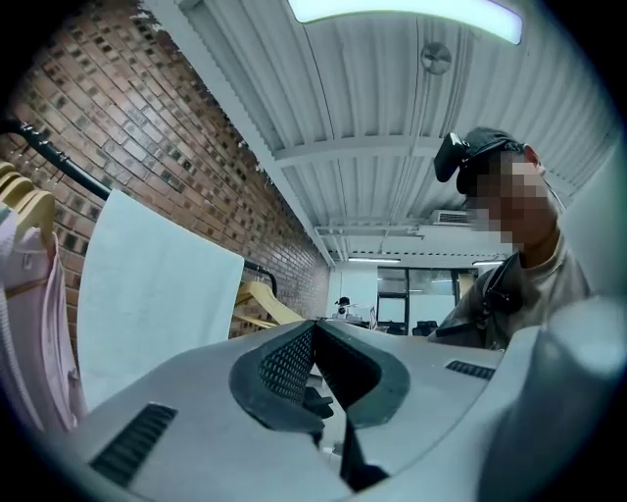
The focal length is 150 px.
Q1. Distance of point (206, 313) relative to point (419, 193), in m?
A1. 2.44 m

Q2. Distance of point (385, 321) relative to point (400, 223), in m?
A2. 2.79 m

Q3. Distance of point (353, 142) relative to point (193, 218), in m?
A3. 1.43 m

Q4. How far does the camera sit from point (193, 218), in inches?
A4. 25 in

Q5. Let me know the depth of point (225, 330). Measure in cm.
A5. 38 cm

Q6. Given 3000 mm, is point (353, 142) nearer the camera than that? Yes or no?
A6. yes

